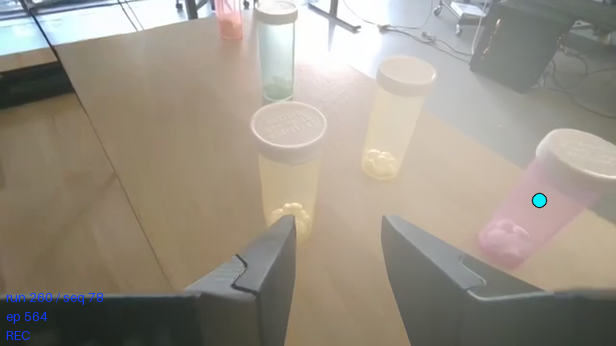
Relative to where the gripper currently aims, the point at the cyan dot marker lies 80 mm right and 2 mm up.
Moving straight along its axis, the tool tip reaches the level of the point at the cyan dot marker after 16 mm.
